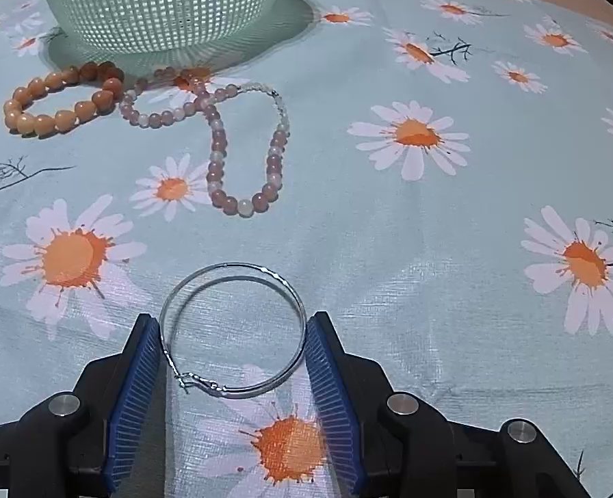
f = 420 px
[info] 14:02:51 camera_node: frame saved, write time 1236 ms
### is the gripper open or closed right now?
it's open, with its two jaws apart on either side of a silver hoop.

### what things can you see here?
there's a silver hoop, an orange beaded bracelet, a string of pinkish beads, a pale green mesh basket and a flowery tablecloth, plus the gripper's jaws.

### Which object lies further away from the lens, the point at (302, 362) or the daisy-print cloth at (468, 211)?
daisy-print cloth at (468, 211)

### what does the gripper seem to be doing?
picking up or placing a silver hoop

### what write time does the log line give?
the log gives a write time of 1236 ms.

